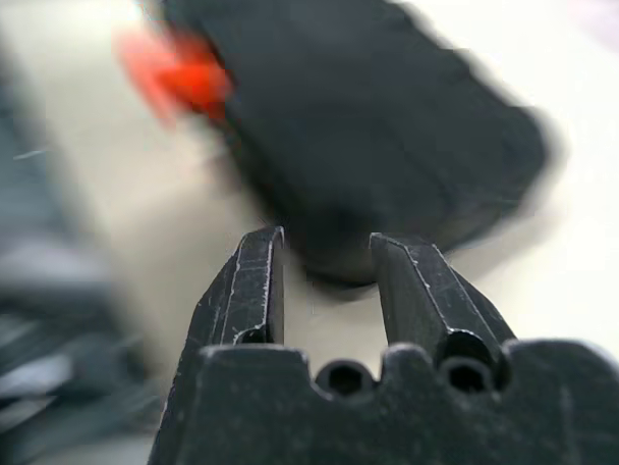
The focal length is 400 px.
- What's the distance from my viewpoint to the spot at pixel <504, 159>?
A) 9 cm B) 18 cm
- B
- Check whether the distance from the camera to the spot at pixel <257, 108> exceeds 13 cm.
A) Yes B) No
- A
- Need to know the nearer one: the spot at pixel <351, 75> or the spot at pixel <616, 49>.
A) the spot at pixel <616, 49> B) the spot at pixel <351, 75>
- B
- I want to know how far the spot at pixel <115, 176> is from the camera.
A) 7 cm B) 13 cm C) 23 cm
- C
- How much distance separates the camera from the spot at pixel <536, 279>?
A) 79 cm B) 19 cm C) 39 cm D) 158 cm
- B
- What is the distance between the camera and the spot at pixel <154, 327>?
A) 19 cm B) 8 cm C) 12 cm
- A
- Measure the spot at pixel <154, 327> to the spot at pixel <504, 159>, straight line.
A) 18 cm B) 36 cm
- A
